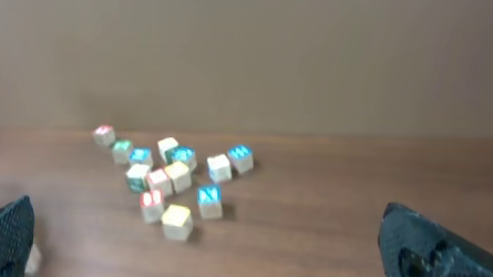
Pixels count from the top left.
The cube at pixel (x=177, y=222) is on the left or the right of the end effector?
left
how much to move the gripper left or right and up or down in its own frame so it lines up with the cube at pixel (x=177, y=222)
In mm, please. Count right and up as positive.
[-39, -276]
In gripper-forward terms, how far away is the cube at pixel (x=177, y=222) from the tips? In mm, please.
274
